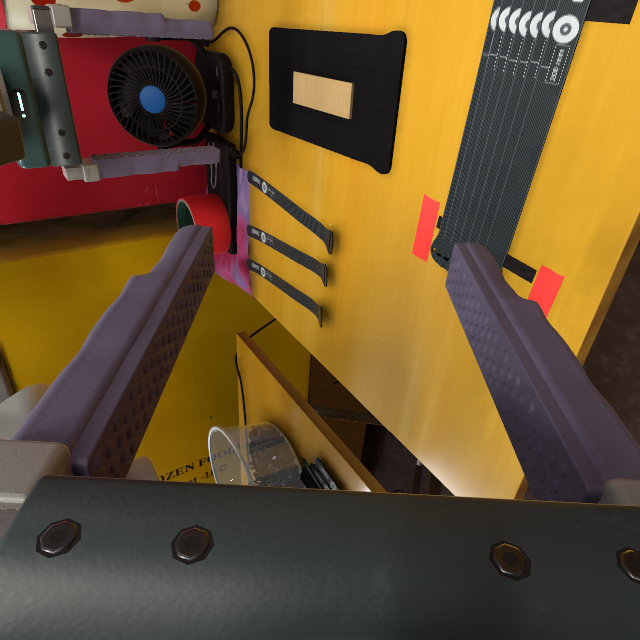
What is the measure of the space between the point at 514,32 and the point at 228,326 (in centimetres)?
71.0

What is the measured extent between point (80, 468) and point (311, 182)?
0.455 metres

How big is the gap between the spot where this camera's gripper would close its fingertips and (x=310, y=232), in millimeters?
368

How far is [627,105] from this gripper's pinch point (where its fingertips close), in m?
0.188

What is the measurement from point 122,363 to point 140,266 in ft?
2.300

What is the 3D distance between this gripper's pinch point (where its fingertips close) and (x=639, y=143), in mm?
185

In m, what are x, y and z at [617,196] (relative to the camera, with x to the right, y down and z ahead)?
(0.158, -0.065, 0.256)

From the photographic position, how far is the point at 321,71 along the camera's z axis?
43.6 cm

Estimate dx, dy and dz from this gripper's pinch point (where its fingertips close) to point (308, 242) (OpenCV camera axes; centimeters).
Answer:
(-1.7, -6.4, 36.9)

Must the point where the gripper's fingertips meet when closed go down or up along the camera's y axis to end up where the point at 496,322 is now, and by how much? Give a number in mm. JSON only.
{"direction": "down", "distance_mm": 22}

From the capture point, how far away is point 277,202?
57.0 centimetres

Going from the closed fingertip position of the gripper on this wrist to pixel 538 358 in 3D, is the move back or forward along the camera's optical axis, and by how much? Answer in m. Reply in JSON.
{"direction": "back", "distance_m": 0.059}

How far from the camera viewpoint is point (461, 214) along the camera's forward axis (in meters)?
0.342

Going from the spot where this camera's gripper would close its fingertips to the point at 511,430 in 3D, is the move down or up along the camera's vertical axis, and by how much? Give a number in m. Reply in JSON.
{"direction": "down", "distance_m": 0.047}

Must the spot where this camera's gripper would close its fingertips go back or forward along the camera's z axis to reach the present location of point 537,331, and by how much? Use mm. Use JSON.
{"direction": "back", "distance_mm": 50}

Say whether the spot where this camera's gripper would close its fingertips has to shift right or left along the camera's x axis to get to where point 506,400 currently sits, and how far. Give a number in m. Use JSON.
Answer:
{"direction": "right", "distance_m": 0.039}

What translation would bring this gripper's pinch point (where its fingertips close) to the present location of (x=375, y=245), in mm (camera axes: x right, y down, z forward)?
(46, -46, 271)

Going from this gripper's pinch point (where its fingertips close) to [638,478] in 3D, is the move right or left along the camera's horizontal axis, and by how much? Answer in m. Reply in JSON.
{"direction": "right", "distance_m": 0.049}

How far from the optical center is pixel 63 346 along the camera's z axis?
74.5 cm

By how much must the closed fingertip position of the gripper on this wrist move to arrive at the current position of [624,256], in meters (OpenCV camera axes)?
(0.163, -0.013, 0.099)
